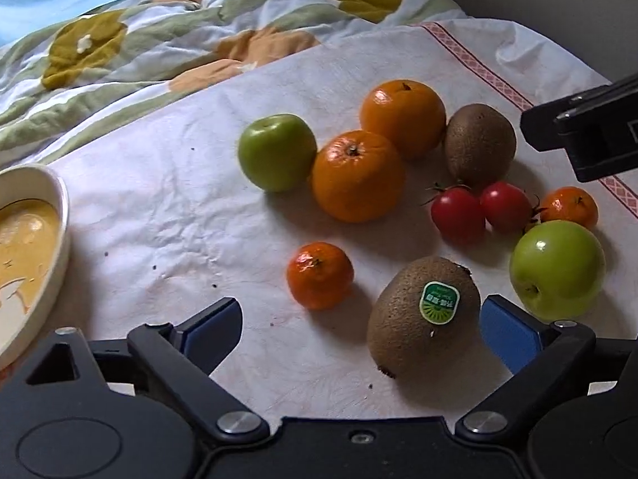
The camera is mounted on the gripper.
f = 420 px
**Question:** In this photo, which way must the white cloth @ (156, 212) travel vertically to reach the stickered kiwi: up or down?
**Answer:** down

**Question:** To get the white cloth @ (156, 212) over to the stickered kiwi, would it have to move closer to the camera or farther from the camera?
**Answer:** closer

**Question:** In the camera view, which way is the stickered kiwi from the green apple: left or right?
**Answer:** left

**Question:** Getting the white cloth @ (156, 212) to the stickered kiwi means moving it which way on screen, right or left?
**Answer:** right

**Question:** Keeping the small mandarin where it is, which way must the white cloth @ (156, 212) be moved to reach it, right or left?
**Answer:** right

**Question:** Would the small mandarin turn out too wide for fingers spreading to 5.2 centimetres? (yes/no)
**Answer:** no

